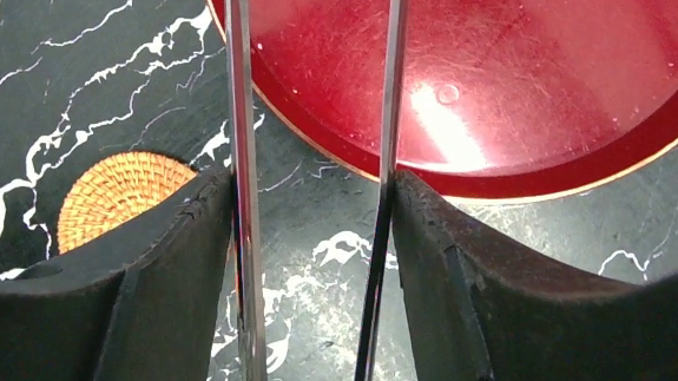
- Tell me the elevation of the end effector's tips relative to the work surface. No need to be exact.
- 14 cm
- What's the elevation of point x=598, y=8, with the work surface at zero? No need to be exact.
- 0 cm
